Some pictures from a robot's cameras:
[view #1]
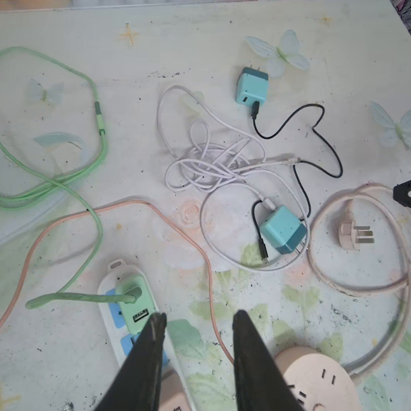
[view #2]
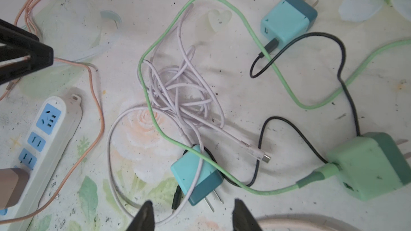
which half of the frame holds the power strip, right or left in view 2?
left
